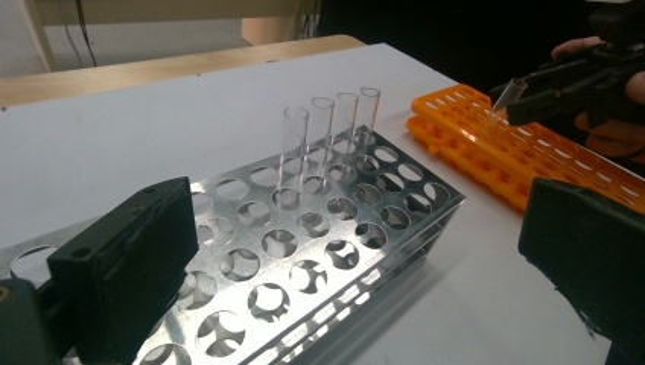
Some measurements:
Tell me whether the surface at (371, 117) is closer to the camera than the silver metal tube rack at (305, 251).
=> no
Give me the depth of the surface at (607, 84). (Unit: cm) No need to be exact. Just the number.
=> 28
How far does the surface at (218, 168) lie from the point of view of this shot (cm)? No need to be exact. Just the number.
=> 31
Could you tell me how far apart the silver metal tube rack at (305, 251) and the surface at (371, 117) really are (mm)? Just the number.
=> 123
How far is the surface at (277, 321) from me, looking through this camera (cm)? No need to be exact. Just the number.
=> 14
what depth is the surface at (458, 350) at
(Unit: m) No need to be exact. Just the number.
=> 0.22
